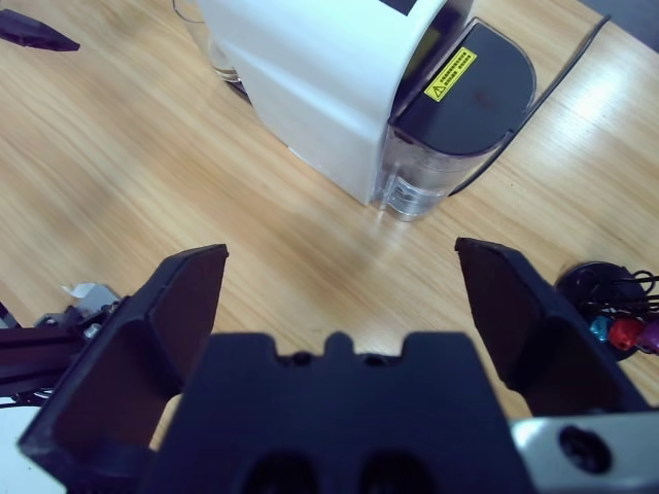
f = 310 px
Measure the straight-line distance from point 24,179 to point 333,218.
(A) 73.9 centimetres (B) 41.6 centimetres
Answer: (B) 41.6 centimetres
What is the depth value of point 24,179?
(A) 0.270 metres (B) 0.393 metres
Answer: (B) 0.393 metres
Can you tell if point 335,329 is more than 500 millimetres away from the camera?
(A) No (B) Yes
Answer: (A) No
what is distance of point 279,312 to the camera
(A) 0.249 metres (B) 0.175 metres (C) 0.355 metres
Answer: (C) 0.355 metres
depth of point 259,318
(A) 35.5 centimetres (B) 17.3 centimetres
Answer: (A) 35.5 centimetres
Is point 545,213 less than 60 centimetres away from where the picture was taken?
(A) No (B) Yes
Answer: (B) Yes
